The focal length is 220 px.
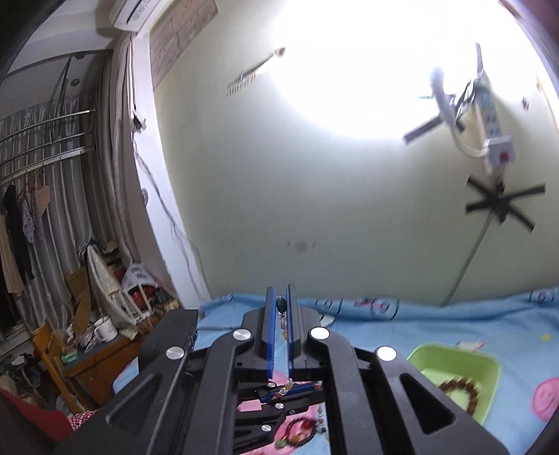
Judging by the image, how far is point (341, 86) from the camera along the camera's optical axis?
36.7cm

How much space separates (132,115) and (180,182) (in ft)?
1.325

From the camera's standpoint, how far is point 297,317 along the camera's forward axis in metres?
0.090

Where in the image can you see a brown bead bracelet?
(461,390)

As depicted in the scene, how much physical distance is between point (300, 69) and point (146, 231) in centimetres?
87.3

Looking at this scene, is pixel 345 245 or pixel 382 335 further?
pixel 345 245

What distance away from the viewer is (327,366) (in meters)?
0.063

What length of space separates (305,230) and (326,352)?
1.596 feet

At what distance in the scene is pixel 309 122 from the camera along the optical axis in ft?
1.451

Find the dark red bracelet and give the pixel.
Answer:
(300, 429)

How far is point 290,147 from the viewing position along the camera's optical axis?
49.1 centimetres

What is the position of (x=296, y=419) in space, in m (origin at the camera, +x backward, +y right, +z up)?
(-0.270, 0.026, -0.305)

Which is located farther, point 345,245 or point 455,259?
point 345,245

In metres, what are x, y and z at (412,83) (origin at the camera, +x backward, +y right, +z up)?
(-0.281, 0.259, 0.309)

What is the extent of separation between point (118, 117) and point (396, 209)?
121.1 cm

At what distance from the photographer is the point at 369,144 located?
0.386 meters

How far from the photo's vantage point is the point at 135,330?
0.688m

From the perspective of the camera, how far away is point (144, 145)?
2.451 ft

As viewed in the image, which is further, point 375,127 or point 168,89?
point 168,89
